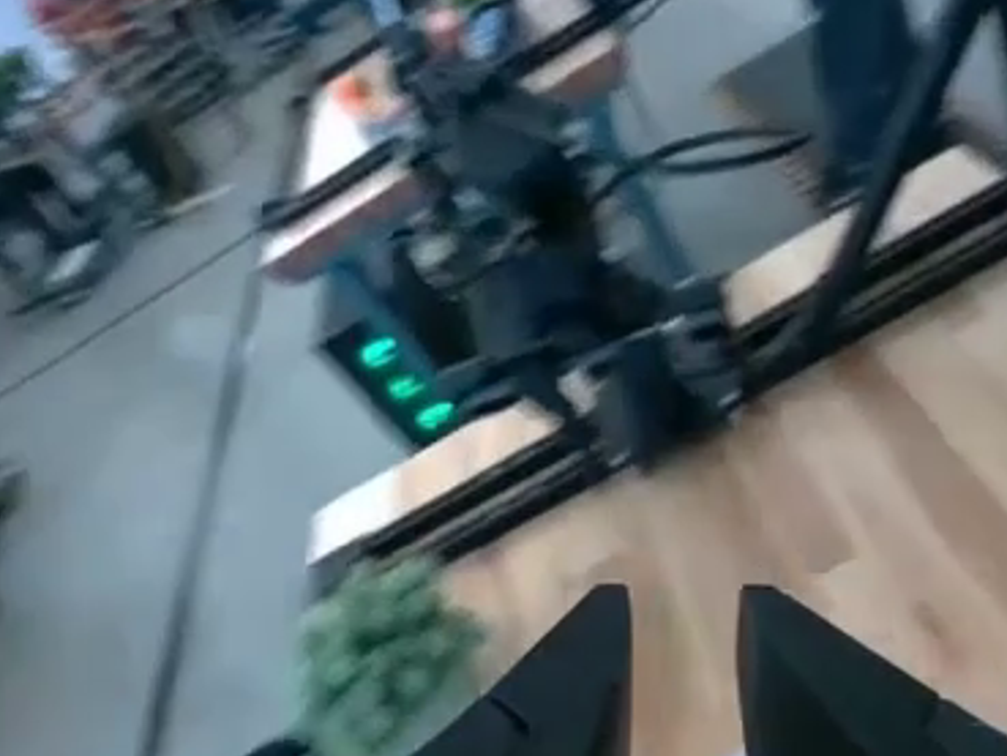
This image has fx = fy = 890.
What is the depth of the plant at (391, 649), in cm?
59.6
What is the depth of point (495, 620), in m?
0.757
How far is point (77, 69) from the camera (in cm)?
483.4
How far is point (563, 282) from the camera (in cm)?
55.7
